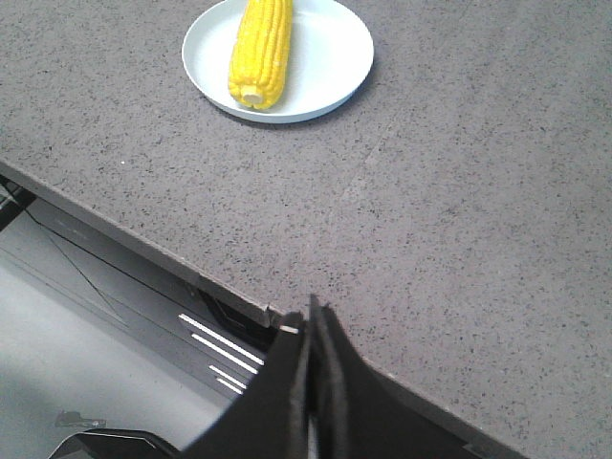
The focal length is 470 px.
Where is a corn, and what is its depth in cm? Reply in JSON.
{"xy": [261, 50], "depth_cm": 41.3}
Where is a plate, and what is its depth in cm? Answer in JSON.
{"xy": [330, 54], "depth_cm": 48.0}
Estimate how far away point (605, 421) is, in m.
0.30
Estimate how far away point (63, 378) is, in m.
1.17
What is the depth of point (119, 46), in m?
0.48
